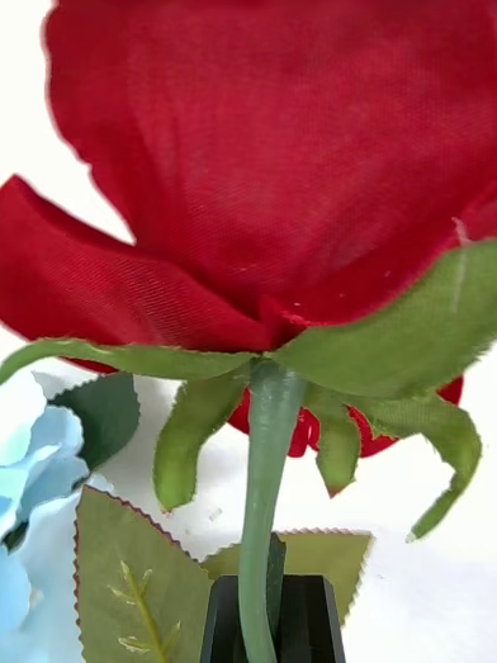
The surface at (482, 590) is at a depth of 18cm.
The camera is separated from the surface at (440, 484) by 17cm.
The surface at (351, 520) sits 18cm from the camera.
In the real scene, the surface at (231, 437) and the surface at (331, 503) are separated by 4cm, point to point.
